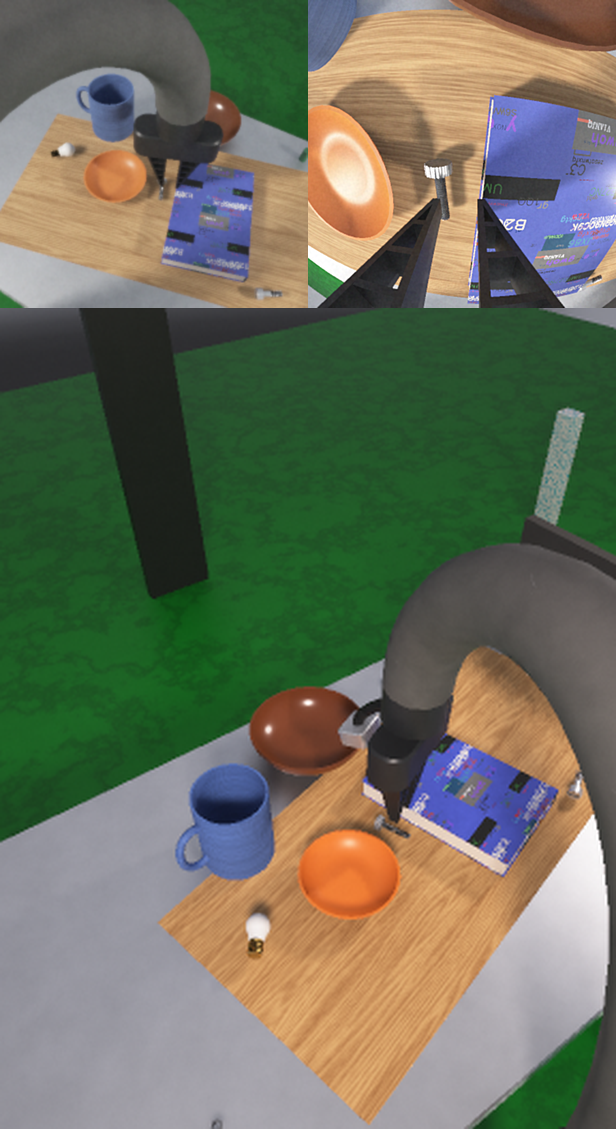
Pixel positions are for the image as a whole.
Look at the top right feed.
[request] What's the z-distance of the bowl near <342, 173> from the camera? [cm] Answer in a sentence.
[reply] The z-distance from the camera to the bowl near <342, 173> is 13.5 cm.
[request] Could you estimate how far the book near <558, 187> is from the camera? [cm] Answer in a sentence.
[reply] The estimated depth of the book near <558, 187> from the camera is 9.8 cm.
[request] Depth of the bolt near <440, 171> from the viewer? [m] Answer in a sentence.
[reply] Looking through the camera, the bolt near <440, 171> is about 0.111 m away.
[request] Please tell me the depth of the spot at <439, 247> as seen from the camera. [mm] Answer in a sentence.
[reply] The distance between the lens and the spot at <439, 247> is 155 mm.
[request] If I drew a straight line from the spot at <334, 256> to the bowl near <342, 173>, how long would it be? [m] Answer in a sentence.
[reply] The estimated distance from the bowl near <342, 173> to the spot at <334, 256> is 0.173 m.
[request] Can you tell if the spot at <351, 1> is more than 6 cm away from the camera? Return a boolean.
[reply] True
